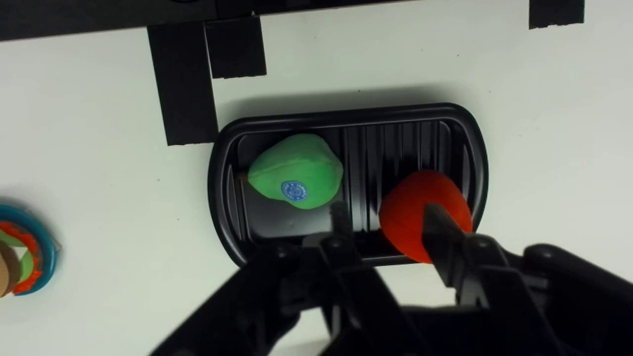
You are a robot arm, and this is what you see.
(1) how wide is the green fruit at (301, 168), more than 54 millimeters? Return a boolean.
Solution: True
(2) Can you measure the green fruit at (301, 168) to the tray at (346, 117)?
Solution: 65 millimeters
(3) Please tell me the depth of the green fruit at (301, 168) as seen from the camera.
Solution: 289 millimeters
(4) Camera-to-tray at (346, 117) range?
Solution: 316 millimeters
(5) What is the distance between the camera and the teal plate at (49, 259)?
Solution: 355 millimeters
